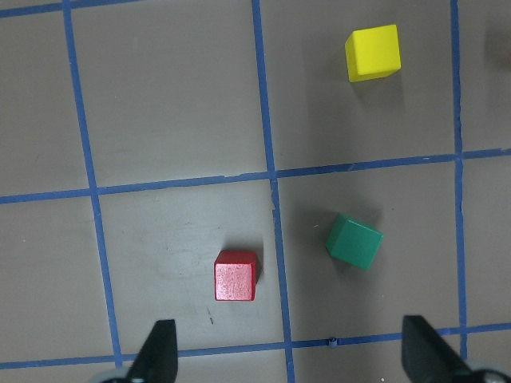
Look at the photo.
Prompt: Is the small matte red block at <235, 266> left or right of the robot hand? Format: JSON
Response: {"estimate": "left"}

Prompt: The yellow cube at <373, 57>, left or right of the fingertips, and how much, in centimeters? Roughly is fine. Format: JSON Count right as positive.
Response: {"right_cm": 12}

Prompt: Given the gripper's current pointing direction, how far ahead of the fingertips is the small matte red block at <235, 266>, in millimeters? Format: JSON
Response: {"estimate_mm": 283}

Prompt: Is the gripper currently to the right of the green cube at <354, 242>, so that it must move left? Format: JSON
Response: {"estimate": false}

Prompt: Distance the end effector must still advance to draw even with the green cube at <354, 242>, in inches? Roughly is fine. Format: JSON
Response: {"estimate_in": 11}

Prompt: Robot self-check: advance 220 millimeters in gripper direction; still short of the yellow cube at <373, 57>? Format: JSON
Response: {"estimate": true}

